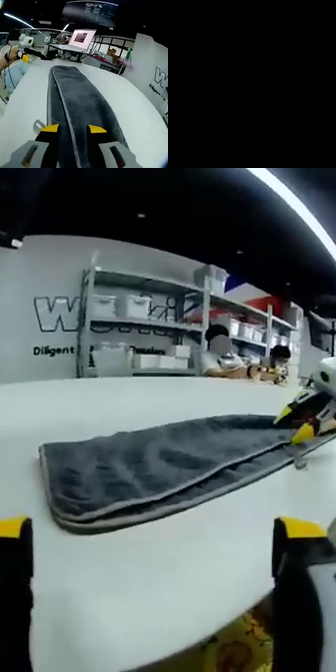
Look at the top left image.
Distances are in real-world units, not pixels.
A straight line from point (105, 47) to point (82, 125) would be 508.3 cm long.
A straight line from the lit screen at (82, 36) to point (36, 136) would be 79.8 cm long.
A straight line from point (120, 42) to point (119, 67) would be 202.0 cm long.
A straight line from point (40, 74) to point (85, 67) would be 44.7 cm long.
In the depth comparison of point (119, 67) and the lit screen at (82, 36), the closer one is the lit screen at (82, 36).
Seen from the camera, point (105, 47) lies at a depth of 429.8 cm.
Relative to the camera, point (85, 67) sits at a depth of 67.7 cm.
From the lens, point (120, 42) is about 325.4 cm away.
